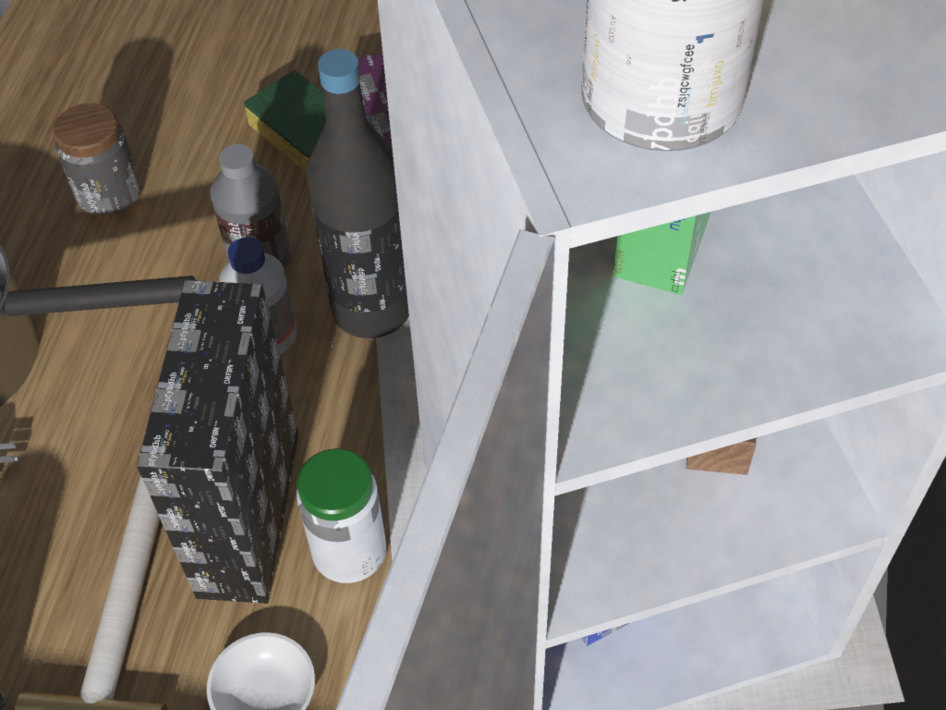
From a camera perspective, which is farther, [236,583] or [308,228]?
[308,228]

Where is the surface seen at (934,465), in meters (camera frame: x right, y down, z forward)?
(0.276, 0.066, 0.802)

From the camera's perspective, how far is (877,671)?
3.408 ft

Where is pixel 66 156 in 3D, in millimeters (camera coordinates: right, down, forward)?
(-381, -186, 1261)

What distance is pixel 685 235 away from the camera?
0.699 metres

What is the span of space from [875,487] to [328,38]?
0.843 meters

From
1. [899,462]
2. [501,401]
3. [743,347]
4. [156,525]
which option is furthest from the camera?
[156,525]

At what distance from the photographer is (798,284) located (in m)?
0.743

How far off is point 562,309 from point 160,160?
905 mm

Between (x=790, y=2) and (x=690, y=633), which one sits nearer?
(x=790, y=2)

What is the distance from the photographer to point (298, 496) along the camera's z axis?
102.2 cm

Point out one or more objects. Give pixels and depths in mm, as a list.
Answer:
- box [222, 441]: 921 mm
- bottle [356, 208]: 1083 mm

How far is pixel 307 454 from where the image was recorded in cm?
116.3

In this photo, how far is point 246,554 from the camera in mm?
1011

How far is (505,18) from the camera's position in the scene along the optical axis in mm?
580

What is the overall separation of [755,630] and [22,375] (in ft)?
2.210

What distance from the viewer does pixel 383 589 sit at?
0.428 metres

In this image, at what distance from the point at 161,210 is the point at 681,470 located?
65.4cm
